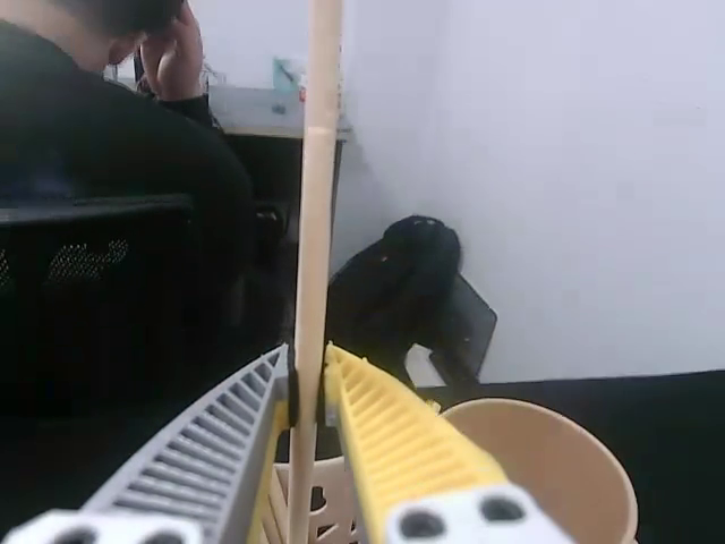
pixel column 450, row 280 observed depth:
61 in
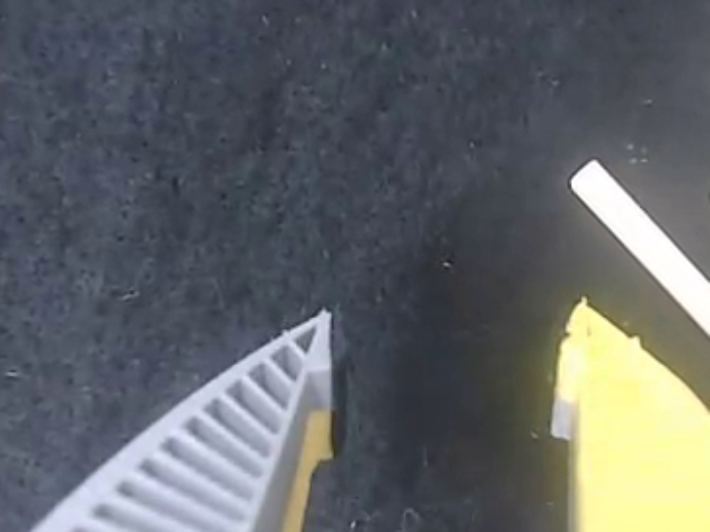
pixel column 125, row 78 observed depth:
6 in
